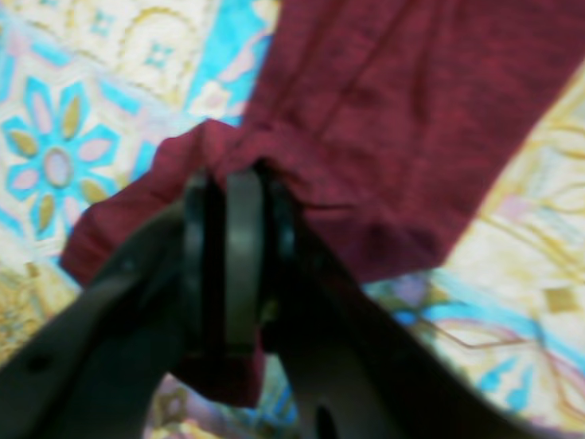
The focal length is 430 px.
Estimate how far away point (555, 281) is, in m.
0.12
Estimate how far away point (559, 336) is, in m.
0.12
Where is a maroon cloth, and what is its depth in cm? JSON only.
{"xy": [440, 28], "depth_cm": 11.7}
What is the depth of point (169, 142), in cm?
15.7
